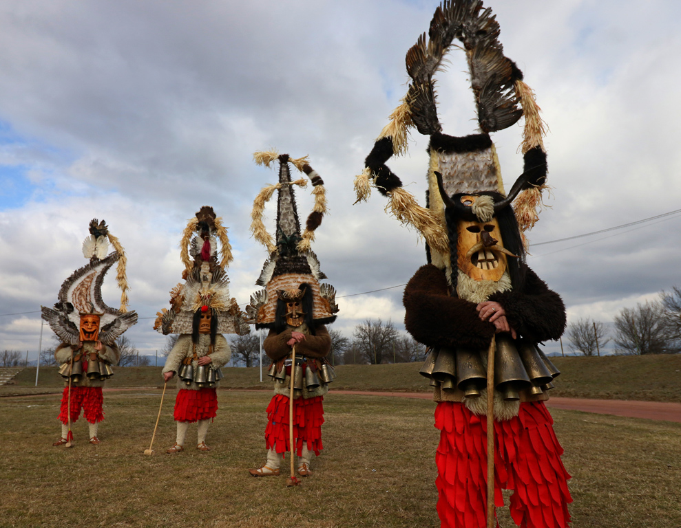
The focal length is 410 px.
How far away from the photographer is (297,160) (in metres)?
6.06

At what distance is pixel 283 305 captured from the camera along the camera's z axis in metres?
5.18

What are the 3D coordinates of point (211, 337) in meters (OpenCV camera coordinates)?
(-2.03, 1.16, 6.45)

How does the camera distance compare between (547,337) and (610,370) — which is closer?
(547,337)

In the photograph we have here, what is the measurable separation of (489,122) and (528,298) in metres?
1.58

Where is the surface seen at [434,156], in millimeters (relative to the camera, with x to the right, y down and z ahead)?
(747, -860, 3260)

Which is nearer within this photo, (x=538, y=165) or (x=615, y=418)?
(x=538, y=165)

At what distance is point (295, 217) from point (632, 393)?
18747mm

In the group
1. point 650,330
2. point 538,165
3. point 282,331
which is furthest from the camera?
point 650,330

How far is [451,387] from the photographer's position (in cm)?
267

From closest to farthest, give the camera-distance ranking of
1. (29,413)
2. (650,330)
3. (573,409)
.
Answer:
(29,413) < (573,409) < (650,330)

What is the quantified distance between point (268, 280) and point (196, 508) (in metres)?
2.72

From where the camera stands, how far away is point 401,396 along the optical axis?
19.6 meters

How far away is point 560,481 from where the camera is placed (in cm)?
256

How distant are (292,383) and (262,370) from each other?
33.1 meters

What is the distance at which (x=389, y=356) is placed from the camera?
2238 inches

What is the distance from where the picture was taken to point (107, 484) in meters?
4.45

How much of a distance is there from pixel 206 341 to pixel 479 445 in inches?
190

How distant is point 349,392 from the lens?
73.3 feet

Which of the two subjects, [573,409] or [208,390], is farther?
[573,409]

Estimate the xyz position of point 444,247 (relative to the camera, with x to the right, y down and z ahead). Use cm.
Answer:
(77, -12, 302)

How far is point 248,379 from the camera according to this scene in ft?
107

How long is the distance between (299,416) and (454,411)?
270 centimetres
